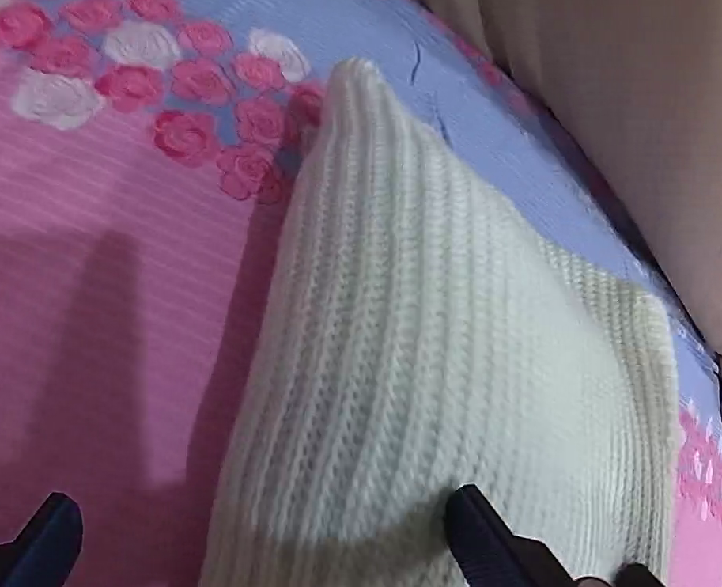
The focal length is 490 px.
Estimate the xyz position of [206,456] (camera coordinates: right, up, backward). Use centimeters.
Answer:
(-4.8, -5.1, -14.3)

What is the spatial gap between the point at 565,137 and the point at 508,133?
165 mm

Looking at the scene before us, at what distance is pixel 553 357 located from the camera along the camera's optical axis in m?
0.169

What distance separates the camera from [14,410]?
11.1 centimetres

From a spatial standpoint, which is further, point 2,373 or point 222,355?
point 222,355

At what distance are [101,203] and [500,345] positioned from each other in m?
0.141

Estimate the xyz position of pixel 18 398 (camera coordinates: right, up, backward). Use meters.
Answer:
(-0.097, -0.028, -0.112)

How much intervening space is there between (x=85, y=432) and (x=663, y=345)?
27.6cm

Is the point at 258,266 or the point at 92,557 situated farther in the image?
the point at 258,266

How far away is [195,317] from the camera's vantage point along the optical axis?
0.520ft

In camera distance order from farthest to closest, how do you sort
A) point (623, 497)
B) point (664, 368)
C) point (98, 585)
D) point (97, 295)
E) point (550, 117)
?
point (550, 117)
point (664, 368)
point (623, 497)
point (97, 295)
point (98, 585)

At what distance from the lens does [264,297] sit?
179 mm

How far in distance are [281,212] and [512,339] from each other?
10.6cm

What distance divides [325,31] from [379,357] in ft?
0.795

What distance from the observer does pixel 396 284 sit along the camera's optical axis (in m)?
0.135

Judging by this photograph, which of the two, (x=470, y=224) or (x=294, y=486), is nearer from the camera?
(x=294, y=486)

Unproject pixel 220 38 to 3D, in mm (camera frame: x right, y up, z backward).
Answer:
(-65, 135, -222)

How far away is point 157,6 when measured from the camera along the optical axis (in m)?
0.208

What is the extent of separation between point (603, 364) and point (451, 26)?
0.378 m

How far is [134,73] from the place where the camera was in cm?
18.2

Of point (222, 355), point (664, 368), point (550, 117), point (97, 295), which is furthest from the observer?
point (550, 117)

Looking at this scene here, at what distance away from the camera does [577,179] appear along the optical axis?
0.494 m

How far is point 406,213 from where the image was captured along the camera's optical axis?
5.68 inches
